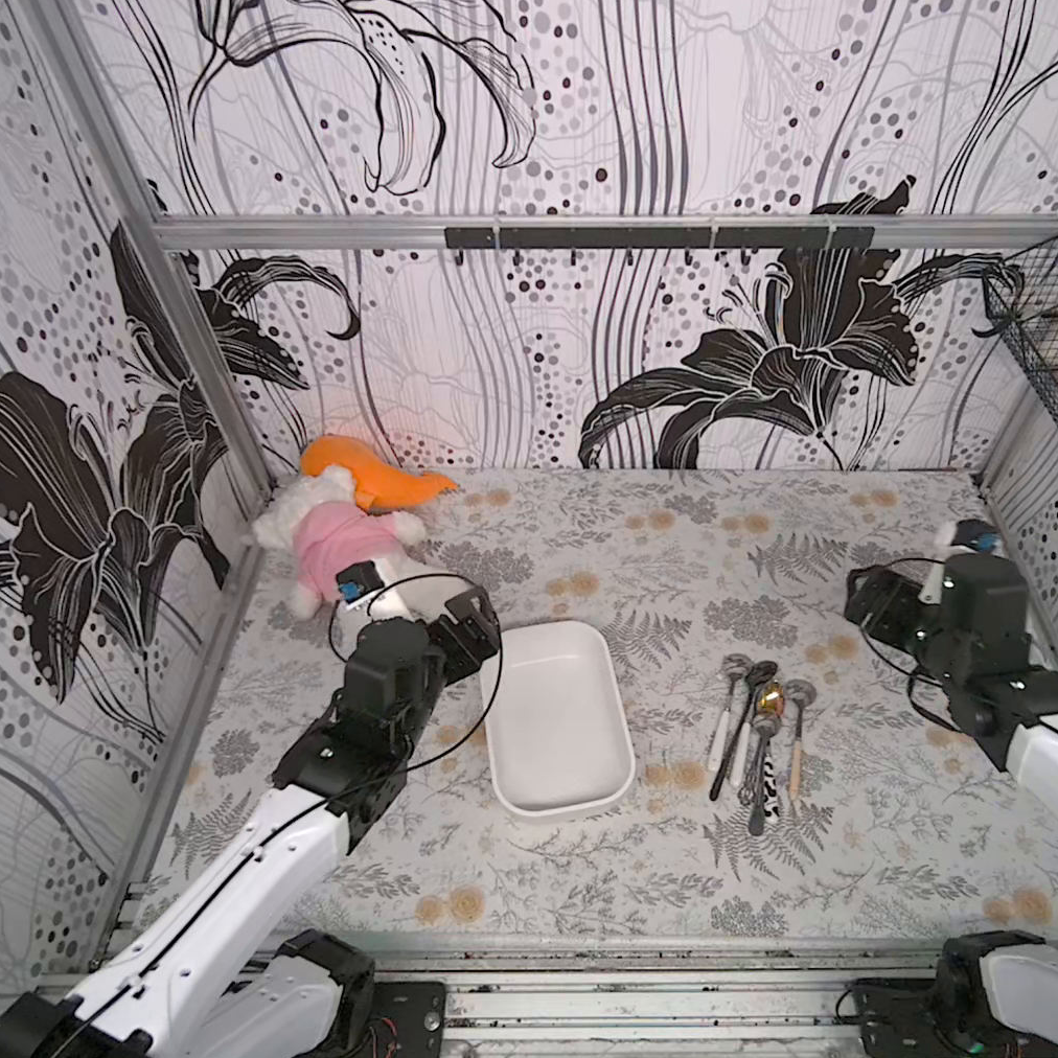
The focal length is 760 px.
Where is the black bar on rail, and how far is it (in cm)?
(488, 237), 92.7 cm
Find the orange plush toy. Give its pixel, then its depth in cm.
(377, 482), 117.4 cm
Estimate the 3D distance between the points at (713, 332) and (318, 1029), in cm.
92.8
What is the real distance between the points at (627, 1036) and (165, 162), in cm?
107.3
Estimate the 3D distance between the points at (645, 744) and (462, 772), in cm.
22.6
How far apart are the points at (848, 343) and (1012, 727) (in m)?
0.680
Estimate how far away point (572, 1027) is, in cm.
76.5
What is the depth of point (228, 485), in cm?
118.8
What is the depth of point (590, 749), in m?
0.940
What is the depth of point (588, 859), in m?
0.861
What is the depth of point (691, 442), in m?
1.235
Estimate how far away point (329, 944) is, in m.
0.689
